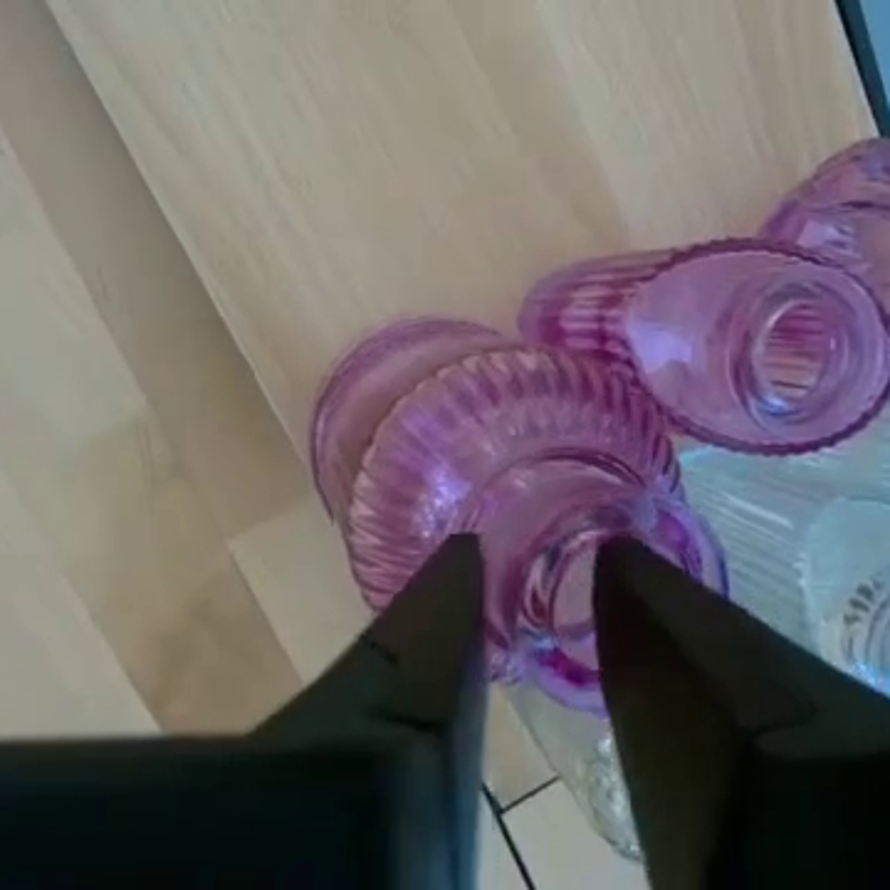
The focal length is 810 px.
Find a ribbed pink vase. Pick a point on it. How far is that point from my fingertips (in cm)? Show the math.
Where the fingertips would meet: pixel (528, 583), depth ≈ 10.9 cm
Ribbed pink vase: pixel (740, 322), depth ≈ 16.3 cm
Forward = object depth - fingertip depth = 16.3 - 10.9 = 5.4 cm
Right of the fingertips ≈ 4.8 cm
Down from the fingertips ≈ -4.4 cm
Total distance = √(forward² + right² + down²) = √(5.4² + 4.8² + (-4.4)²) = 8.5 cm
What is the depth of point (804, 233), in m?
0.197
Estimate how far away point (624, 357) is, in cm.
17.1
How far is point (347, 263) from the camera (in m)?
0.210
